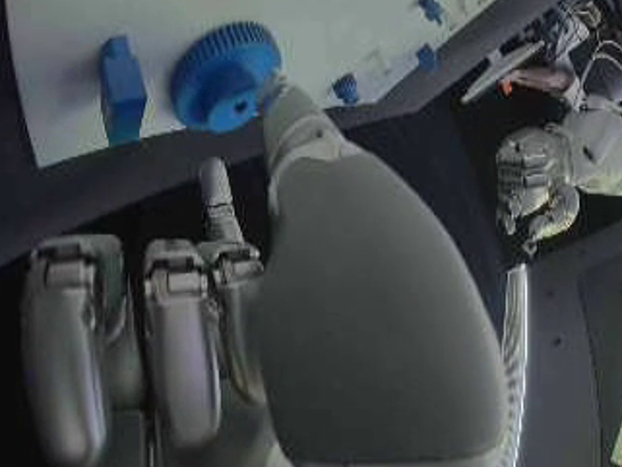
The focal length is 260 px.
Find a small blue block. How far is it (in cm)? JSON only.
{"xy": [123, 86], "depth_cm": 7.3}
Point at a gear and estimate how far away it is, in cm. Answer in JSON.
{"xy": [227, 76], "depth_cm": 11.3}
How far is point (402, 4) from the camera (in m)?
0.16
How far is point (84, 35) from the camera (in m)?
0.07
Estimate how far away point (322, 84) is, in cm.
21.8
